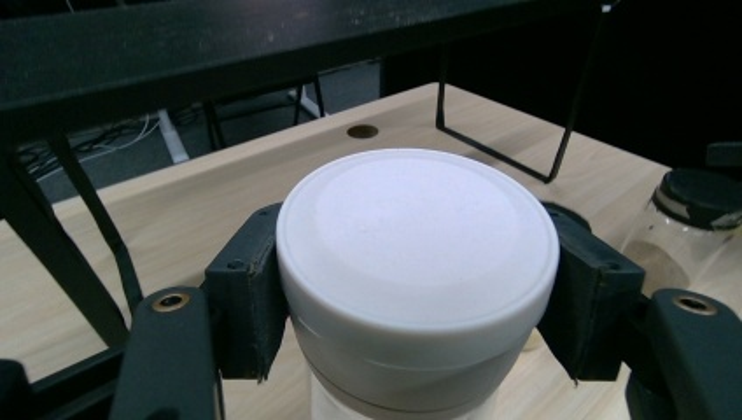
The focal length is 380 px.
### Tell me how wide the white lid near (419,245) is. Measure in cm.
4.6

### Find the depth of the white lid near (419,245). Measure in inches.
2.5

